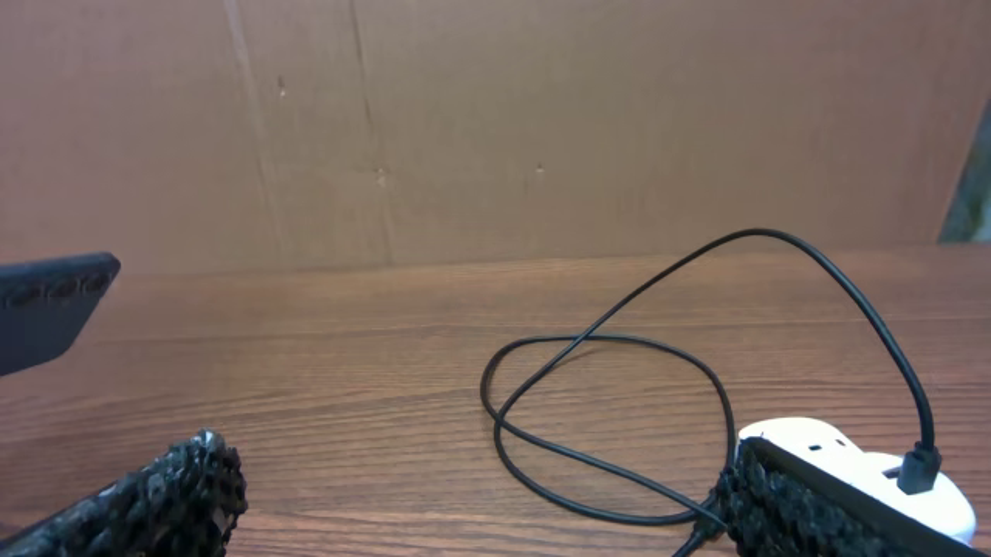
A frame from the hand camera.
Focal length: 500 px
Q: Lining up with the socket seen at x=867, y=474 — what's the left/right and up/down move for the gripper?
a. right: 18 cm, down: 11 cm b. right: 18 cm, up: 11 cm c. left: 18 cm, down: 11 cm d. left: 18 cm, up: 11 cm
A: a
Q: By how much should the gripper move forward to bring its tips level with the socket seen at x=867, y=474?
a. 11 cm b. 5 cm
A: a
